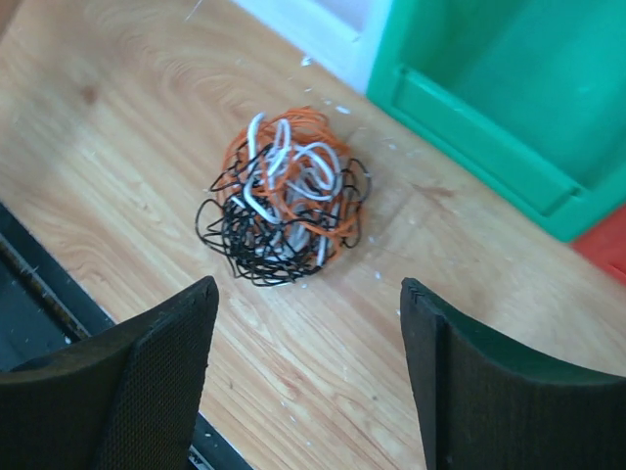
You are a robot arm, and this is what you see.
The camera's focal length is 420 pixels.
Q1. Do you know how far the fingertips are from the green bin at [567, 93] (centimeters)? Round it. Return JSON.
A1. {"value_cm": 17}

